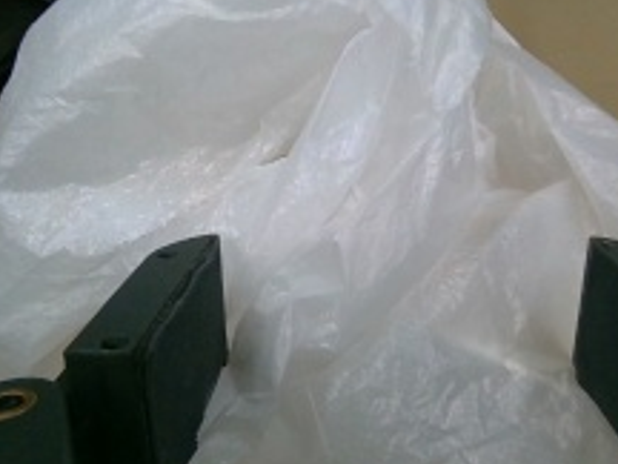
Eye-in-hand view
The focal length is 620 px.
Q1. Distance of the surface at [553, 282] from the lens in centimetres? No need to be exact. Tell me briefly.
A1. Estimated at 11 centimeters.

Q2. Give me the depth of the surface at [533, 130]. Give it in centimetres. No need to be exact. Tell me briefly.
A2. I'd estimate 13 centimeters.

Q3. How far does the surface at [67, 52] lie from the point of view of this shot in centimetres? No need to be exact. Tell me briefly.
A3. Estimated at 14 centimeters.

Q4. Any idea how far the surface at [224, 130] is from the surface at [67, 52] in centimetres? No need to be exact. Tell me briefly.
A4. It's about 4 centimeters.

Q5. Which is at a greater distance from the camera, the surface at [287, 81] or the surface at [453, 236]? Tell me briefly.
A5. The surface at [287, 81], it's more distant.

Q6. Kindly provide the distance between the surface at [453, 236] and the surface at [7, 368]. Give it in centimetres. No need to be exact. Tell me briefly.
A6. About 9 centimeters.

Q7. Range to the surface at [224, 130] in centimetres? No need to be exact. Tell me briefly.
A7. Roughly 14 centimeters.

